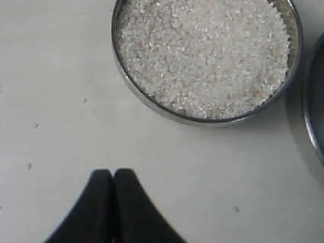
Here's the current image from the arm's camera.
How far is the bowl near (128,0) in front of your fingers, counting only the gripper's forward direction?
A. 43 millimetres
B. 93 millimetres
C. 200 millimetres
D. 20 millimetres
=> C. 200 millimetres
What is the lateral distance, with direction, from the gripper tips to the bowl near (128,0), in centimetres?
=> Right: 1.4 centimetres
